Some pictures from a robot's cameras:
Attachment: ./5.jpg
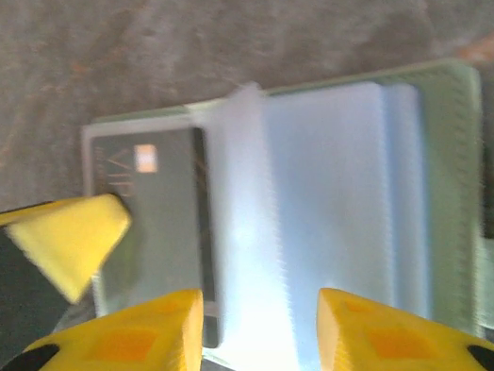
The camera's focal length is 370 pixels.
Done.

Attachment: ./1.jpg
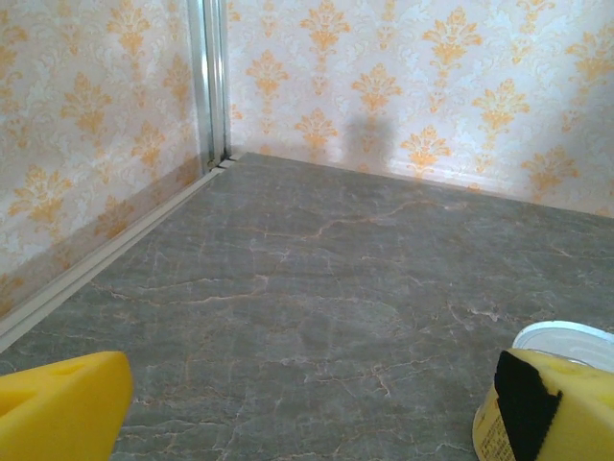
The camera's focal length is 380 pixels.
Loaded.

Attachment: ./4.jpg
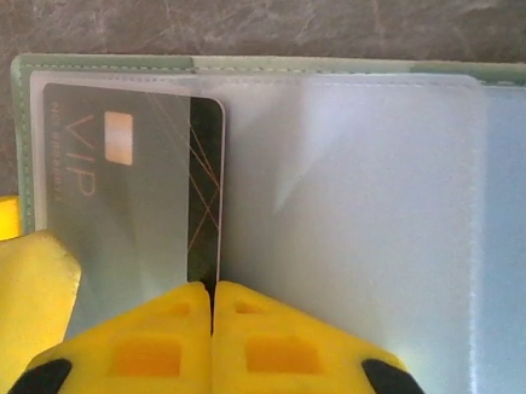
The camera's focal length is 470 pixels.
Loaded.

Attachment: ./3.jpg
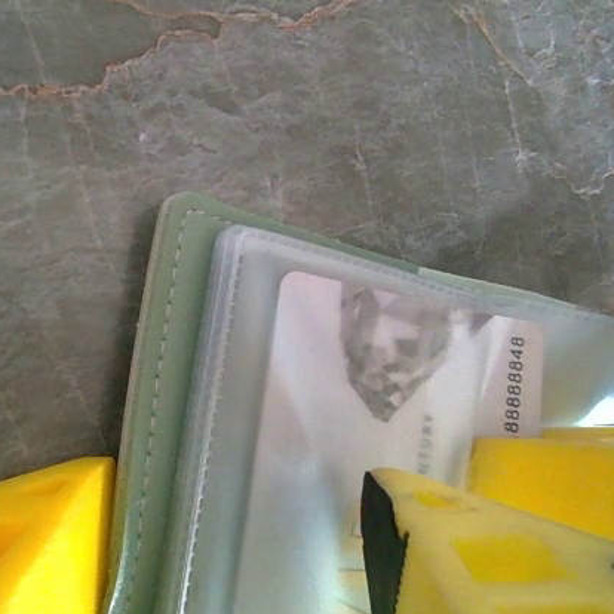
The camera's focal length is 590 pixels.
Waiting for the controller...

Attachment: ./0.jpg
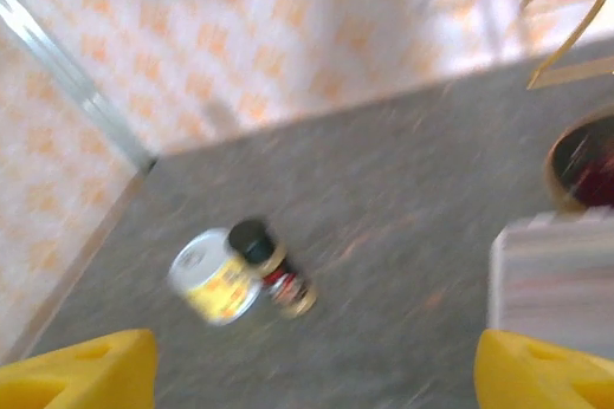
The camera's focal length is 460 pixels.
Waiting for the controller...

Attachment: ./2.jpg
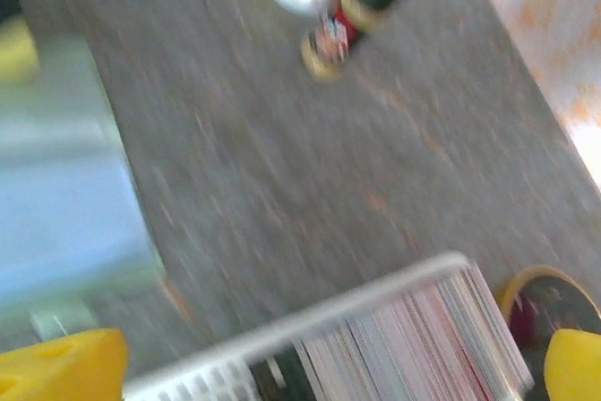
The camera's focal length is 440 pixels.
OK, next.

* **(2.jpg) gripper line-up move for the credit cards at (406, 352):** 1.5 inches to the right / 4.8 inches down
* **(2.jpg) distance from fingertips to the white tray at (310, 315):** 6.4 inches
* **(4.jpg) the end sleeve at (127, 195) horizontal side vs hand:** left
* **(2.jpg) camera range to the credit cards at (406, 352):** 9.8 inches
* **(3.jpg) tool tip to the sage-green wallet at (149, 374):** 1.0 inches
